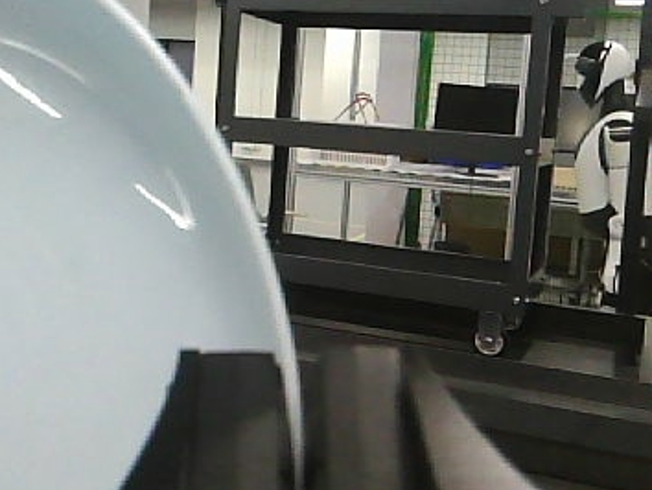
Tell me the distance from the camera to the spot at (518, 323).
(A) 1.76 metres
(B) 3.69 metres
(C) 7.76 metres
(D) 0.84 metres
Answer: A
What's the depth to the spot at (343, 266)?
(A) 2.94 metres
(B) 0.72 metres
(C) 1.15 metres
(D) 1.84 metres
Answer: D
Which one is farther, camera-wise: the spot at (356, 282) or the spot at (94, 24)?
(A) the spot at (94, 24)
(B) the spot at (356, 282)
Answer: B
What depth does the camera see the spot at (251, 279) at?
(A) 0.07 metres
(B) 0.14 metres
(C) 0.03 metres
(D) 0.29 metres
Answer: B
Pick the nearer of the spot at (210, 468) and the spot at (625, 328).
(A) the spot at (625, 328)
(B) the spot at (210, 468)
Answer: B
